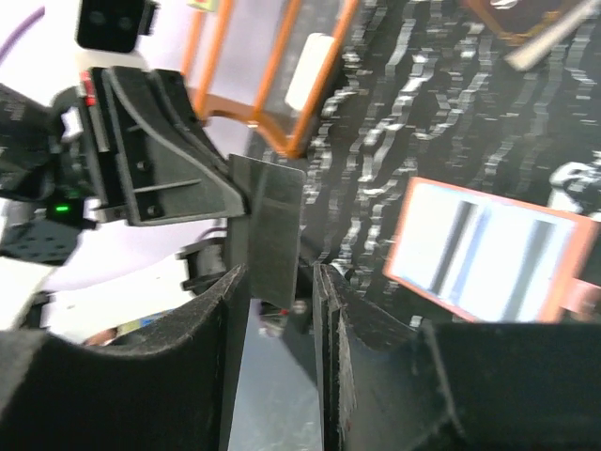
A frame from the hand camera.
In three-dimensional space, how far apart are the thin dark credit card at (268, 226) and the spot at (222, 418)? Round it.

About 12 cm

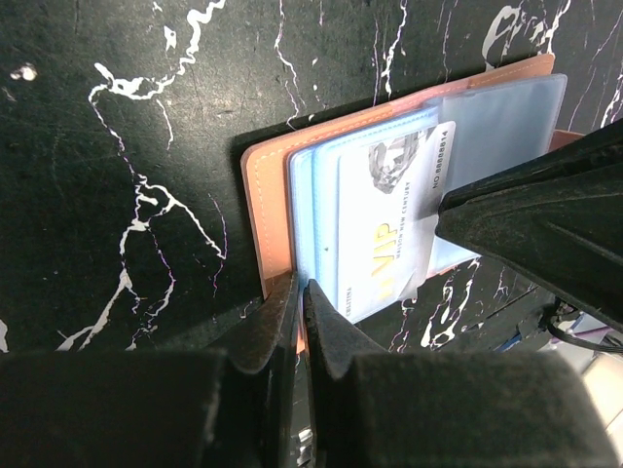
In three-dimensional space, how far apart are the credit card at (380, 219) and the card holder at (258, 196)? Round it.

About 5 cm

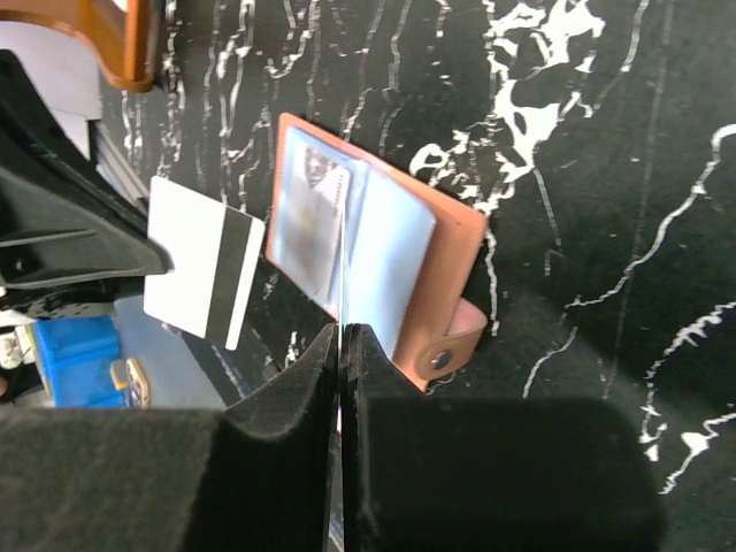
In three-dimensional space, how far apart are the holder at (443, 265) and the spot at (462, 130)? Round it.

About 6 cm

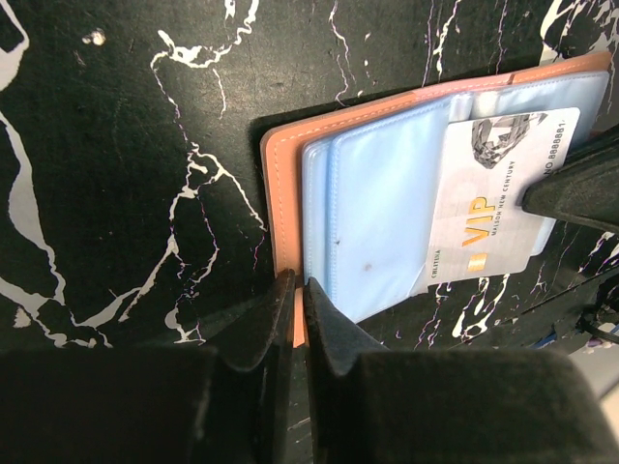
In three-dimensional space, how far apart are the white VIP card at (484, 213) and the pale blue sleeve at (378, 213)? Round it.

About 6 cm

